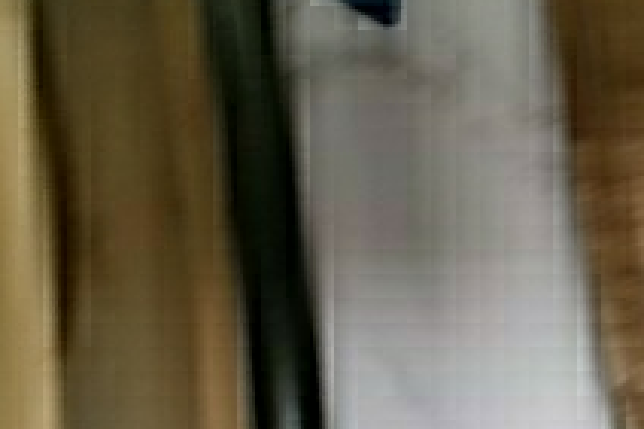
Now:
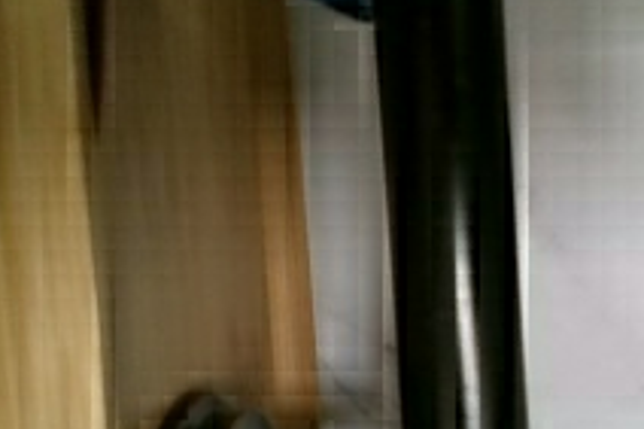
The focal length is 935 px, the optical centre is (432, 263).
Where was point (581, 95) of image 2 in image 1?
[434, 299]
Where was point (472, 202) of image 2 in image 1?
[295, 380]
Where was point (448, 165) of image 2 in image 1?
[280, 359]
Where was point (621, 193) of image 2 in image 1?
[464, 366]
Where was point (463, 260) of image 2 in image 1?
[290, 415]
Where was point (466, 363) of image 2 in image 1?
out of view
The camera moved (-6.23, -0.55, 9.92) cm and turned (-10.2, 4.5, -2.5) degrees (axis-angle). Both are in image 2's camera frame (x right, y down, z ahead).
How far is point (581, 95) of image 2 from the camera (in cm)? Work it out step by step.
Same point in image 1: (434, 299)
Lens distortion: small
Corrected for the turn = (434, 299) rotated by (10.2, -4.5, 2.5) degrees = (362, 130)
Parallax in x = 362 − 581 = -219 px
Pixels from centre = 362 − 432 = -70 px
Depth = (focal length × move right − pixels from centre × move ahead) / parallax = (935 × (-6.23) − (-70) × 9.92) / (-219) = (-5825.05 − (-694.4)) / (-219) = -5130.65 / (-219) = 23.4 cm
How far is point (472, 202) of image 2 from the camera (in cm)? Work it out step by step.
Same point in image 1: (295, 380)
Lens distortion: small
Corrected for the turn = (295, 380) rotated by (10.2, -4.5, 2.5) degrees = (218, 206)
Parallax in x = 218 − 472 = -254 px
Pixels from centre = 218 − 432 = -214 px
Depth = (focal length × move right − pixels from centre × move ahead) / parallax = (935 × (-6.23) − (-214) × 9.92) / (-254) = (-5825.05 − (-2122.88)) / (-254) = -3702.17 / (-254) = 14.6 cm
